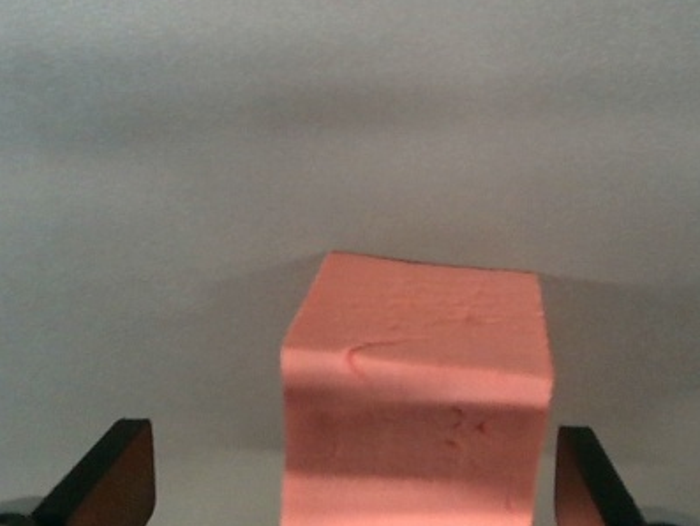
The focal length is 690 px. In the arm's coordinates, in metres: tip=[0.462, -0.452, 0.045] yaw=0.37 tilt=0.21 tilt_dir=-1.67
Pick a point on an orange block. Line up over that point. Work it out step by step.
Orange block: pixel (417, 419)
Going straight down, the gripper lands at: (355, 463)
Error right in the picture ≈ 0.015 m
Error up in the picture ≈ 0.018 m
Picture right, in the arm's axes = (cos(yaw), sin(yaw)) = (cos(0.37), sin(0.37)) = (0.932, 0.362)
Picture up, in the arm's axes = (-sin(yaw), cos(yaw)) = (-0.362, 0.932)
Move = error right × picture right + error up × picture up = 0.015 × (0.932, 0.362) + 0.018 × (-0.362, 0.932) = (0.007, 0.022) m
Goal = tip + move = (0.462, -0.452) + (0.007, 0.022) = (0.469, -0.430) m
Distance to move = √(0.007² + 0.022²) = 0.023 m
Lined up before moving (within 0.02 m)? 0.023 ≥ 0.02, so no
